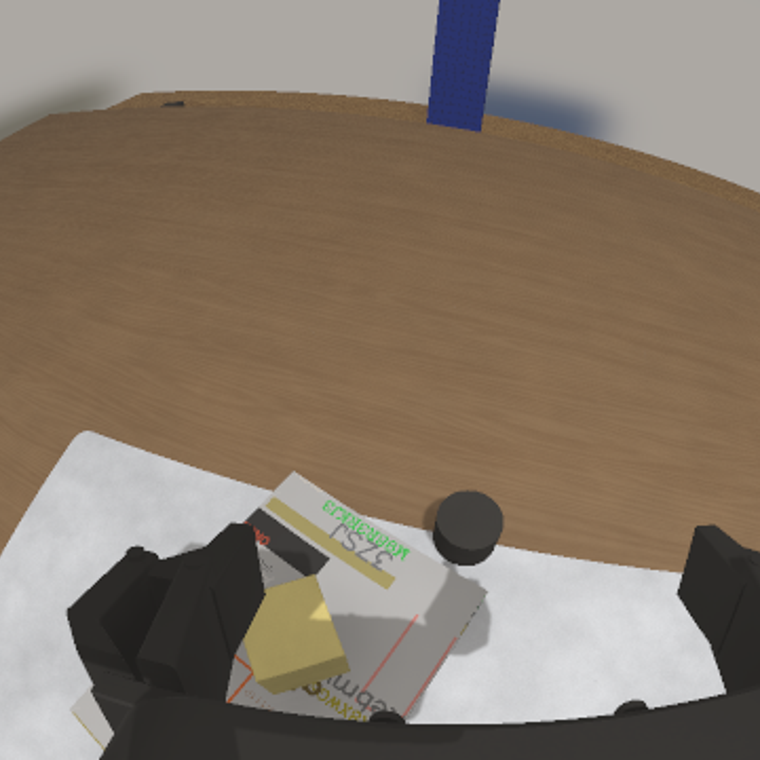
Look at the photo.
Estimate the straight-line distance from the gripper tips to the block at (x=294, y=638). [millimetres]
133
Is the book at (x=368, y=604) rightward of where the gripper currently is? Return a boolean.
False
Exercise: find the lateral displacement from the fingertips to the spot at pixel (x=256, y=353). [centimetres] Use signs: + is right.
-16.5
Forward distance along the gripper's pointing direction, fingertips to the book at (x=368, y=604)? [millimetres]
118
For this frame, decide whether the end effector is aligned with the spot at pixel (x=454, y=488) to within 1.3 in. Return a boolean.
False
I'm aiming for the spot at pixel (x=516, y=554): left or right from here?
right
